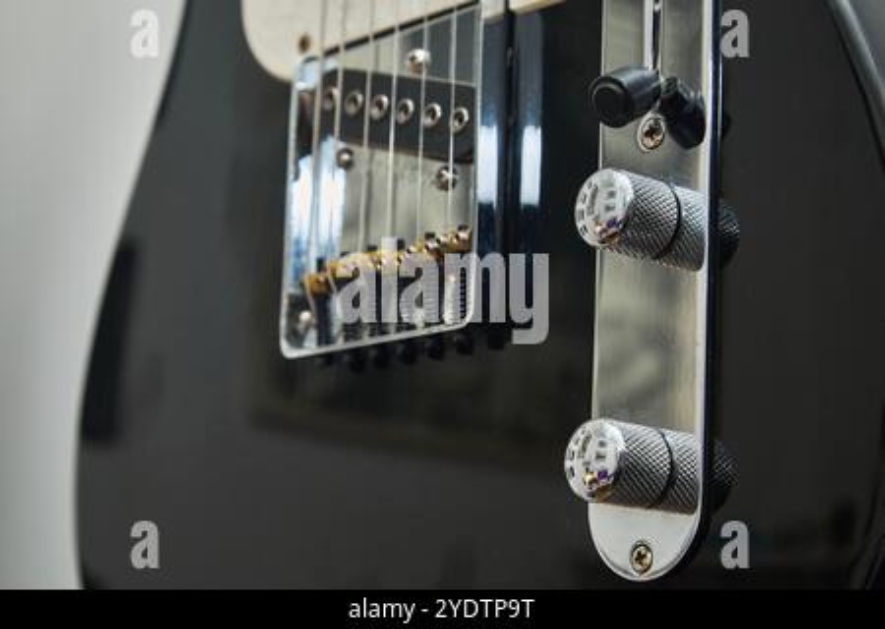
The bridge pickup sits 36.0 inches from the camera.
